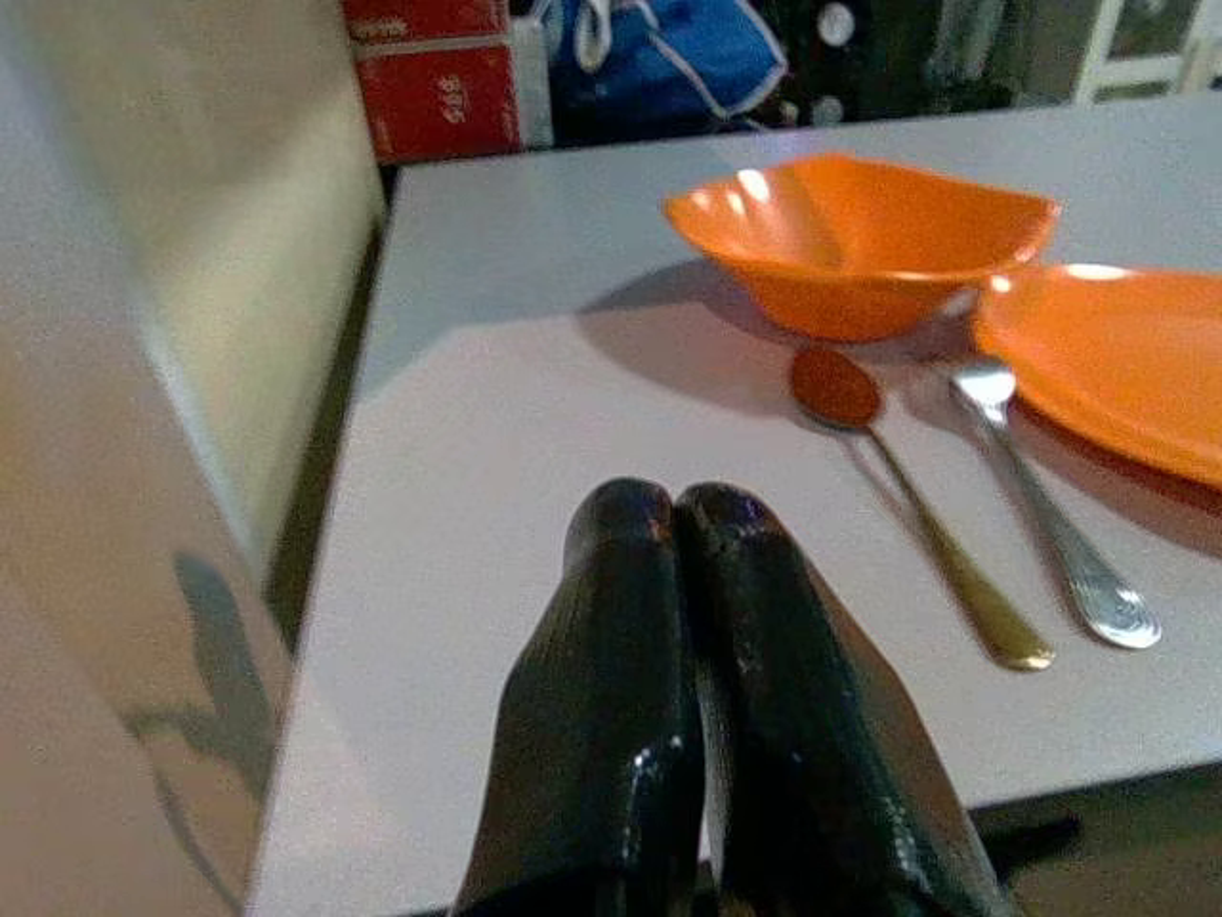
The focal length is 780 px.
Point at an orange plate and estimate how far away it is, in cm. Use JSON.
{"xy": [850, 249], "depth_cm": 45.9}
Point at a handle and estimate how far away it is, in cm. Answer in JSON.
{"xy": [1007, 635], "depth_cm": 23.9}
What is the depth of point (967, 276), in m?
0.34
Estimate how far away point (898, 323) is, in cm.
38.0
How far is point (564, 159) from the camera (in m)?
0.73
